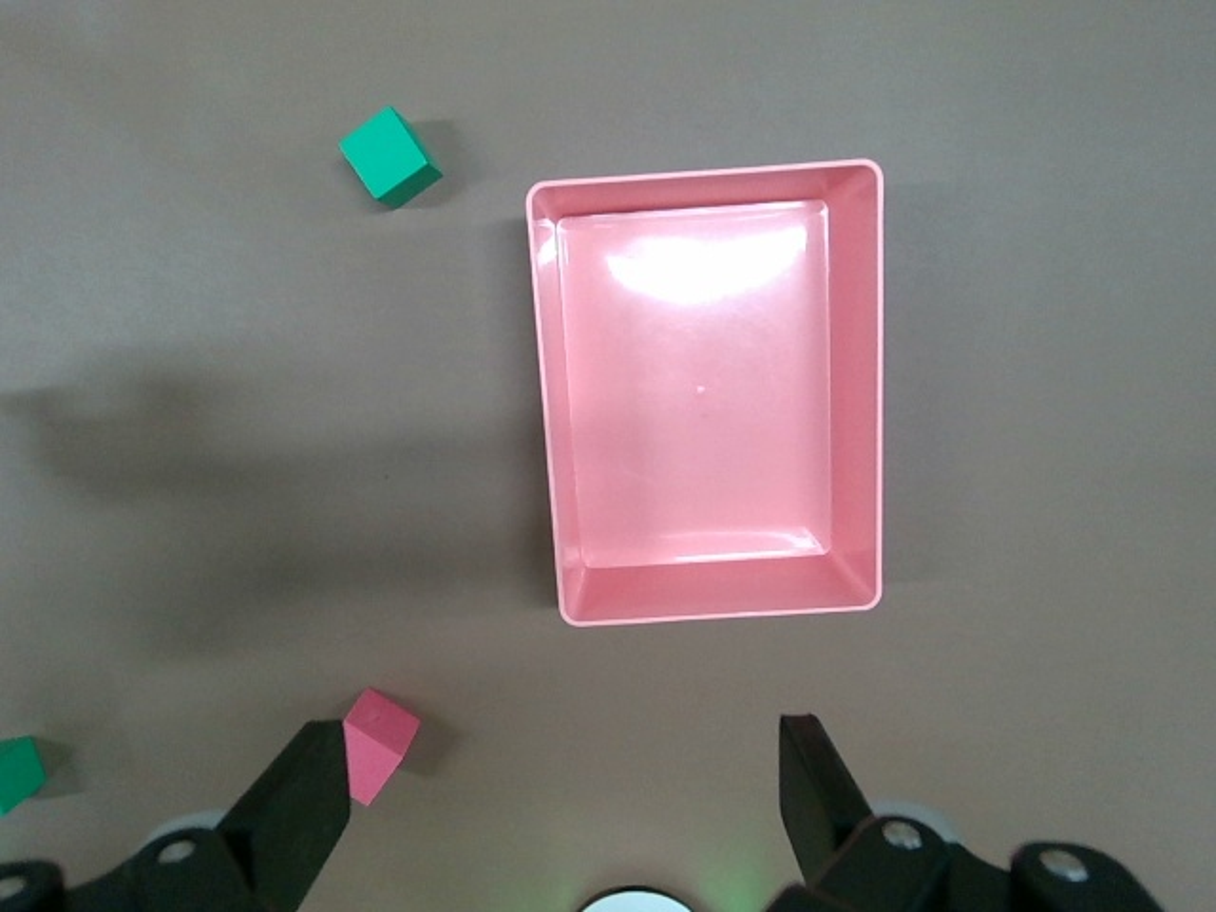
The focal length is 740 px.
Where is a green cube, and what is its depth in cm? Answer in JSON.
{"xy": [382, 151], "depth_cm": 53.7}
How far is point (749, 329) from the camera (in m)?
0.606
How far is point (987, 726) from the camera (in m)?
0.677
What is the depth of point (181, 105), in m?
0.580
